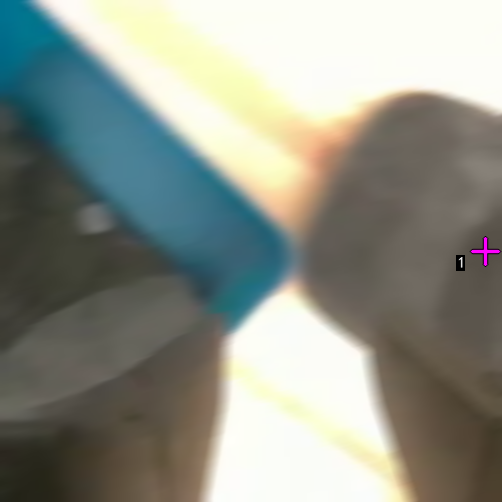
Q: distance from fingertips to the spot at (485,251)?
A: 7.0in
